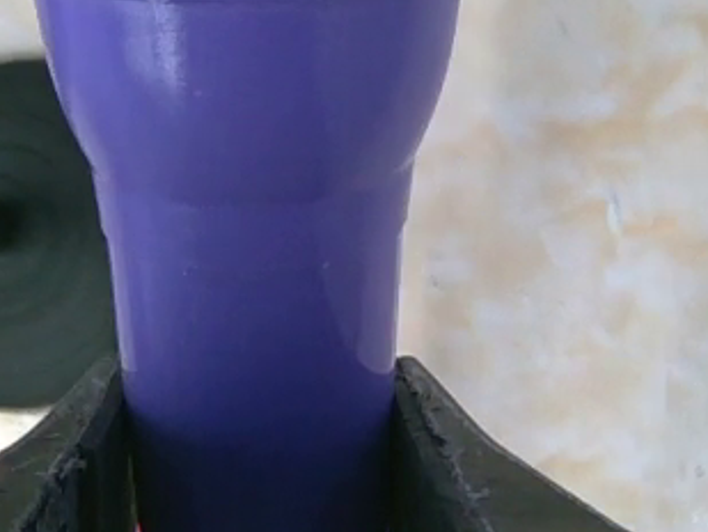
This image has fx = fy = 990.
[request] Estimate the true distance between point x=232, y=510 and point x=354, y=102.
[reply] Best guess: 50mm.
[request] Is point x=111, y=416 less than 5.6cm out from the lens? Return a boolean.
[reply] False
